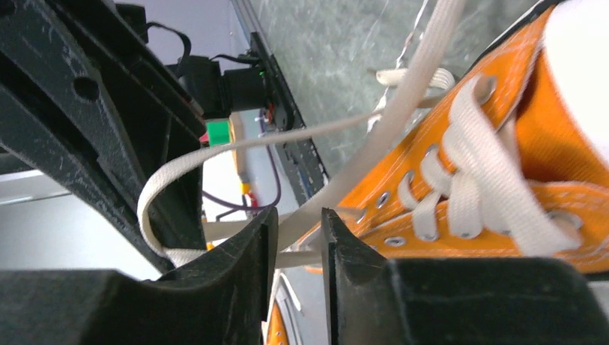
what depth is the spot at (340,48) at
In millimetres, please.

~279 mm.

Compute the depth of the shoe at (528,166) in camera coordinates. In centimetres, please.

~9.3 cm.

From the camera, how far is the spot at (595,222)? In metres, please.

~0.083 m.

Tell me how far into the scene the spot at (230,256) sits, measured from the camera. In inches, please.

~3.5 in.

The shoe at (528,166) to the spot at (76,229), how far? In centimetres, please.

~157.3 cm.

